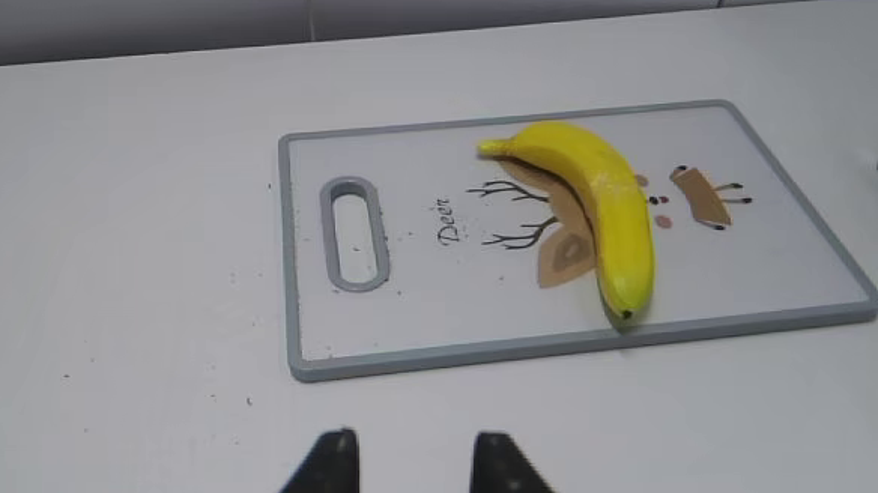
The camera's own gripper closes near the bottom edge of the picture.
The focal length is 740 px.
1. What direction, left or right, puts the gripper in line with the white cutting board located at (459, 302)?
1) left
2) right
2
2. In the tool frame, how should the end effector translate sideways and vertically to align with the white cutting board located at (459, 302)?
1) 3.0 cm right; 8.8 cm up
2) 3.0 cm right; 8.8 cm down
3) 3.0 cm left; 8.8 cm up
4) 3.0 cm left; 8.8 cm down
2
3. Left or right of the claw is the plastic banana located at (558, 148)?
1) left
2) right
2
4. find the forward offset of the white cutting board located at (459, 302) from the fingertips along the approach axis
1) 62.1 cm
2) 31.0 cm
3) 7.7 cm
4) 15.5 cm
2
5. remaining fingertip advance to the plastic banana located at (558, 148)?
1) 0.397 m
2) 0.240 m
1
